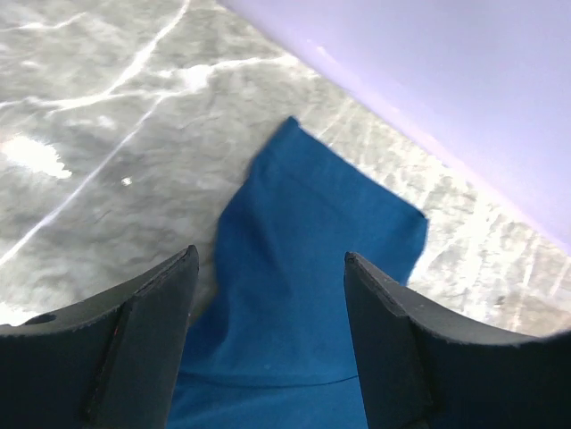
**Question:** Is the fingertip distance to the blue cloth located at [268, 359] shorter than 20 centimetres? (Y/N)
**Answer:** Y

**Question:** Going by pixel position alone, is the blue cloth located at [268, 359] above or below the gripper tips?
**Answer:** below

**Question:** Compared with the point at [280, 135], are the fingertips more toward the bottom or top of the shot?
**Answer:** bottom

